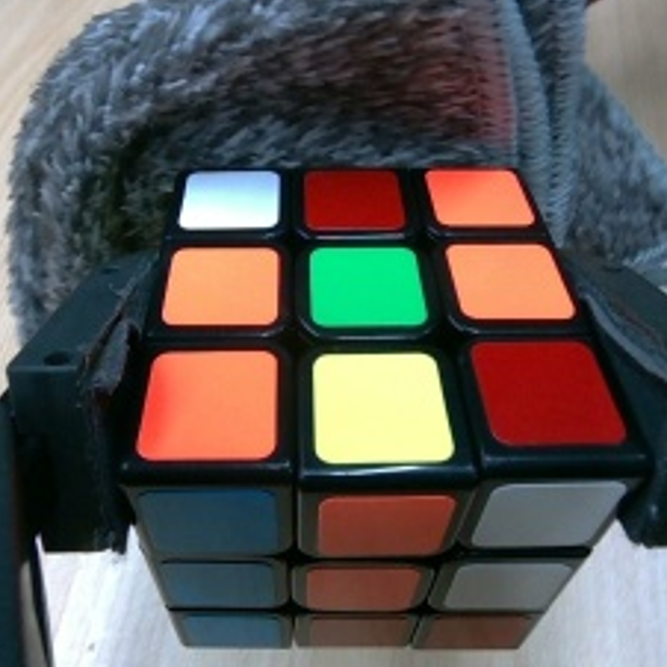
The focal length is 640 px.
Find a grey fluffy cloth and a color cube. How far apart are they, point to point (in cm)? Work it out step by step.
Grey fluffy cloth: pixel (302, 63), depth: about 10.8 cm
Color cube: pixel (385, 464), depth: about 7.3 cm
Difference across the image: about 6.0 cm
Depth difference = 10.8 - 7.3 = 3.5 cm
Total distance = sqrt(difference across the image^2 + depth difference^2) = sqrt(6.0^2 + 3.5^2) = 6.9 cm
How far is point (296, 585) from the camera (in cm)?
8.8
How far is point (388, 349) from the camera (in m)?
0.085
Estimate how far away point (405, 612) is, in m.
0.095
